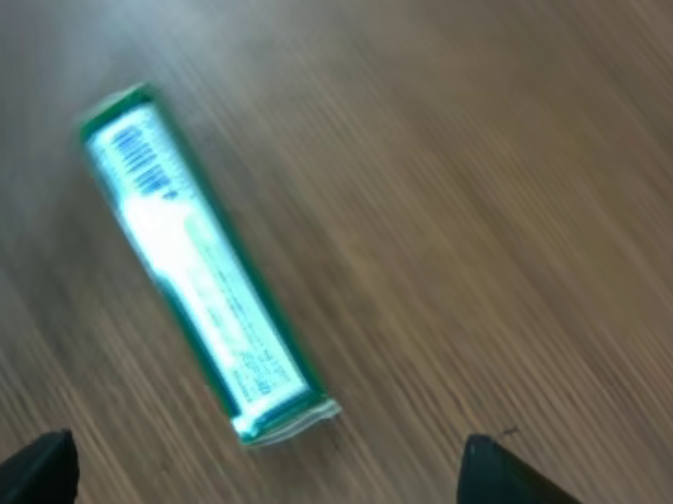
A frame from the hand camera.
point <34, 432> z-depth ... 17.1 cm
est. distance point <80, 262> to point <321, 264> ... 7.4 cm
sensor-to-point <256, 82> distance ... 18.9 cm
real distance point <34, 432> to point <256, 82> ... 12.7 cm
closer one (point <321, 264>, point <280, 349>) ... Point <280, 349>
